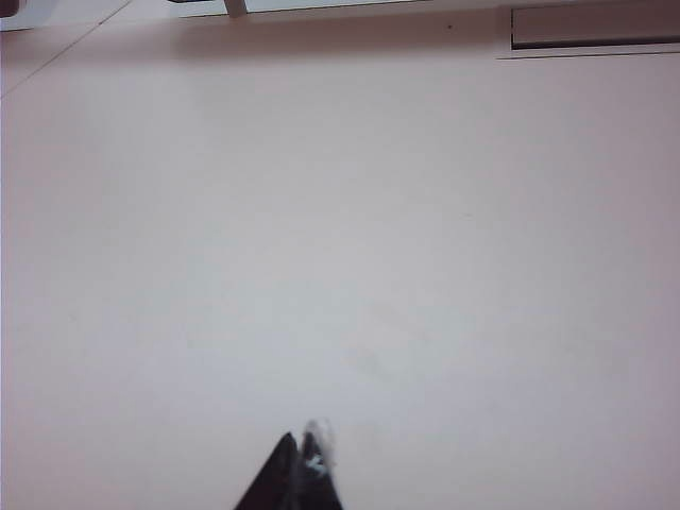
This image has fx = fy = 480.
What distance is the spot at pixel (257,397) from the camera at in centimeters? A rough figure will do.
22cm.
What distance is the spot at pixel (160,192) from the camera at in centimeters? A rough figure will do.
35cm.
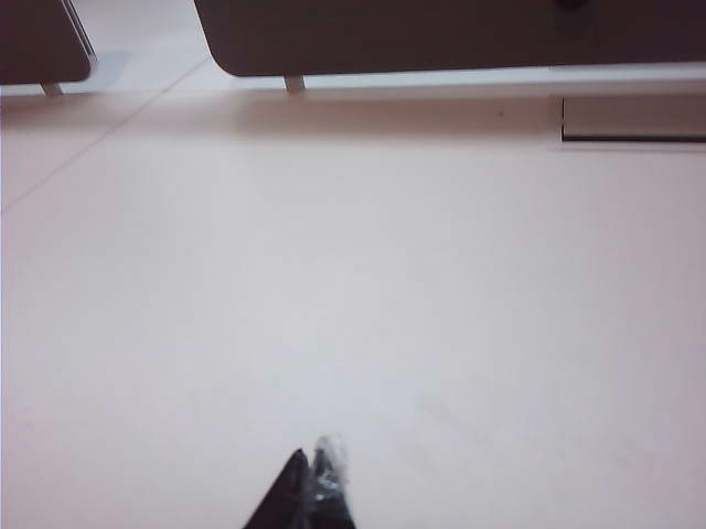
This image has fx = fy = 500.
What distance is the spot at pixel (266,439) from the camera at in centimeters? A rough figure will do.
26cm.
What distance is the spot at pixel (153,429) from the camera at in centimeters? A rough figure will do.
28cm.
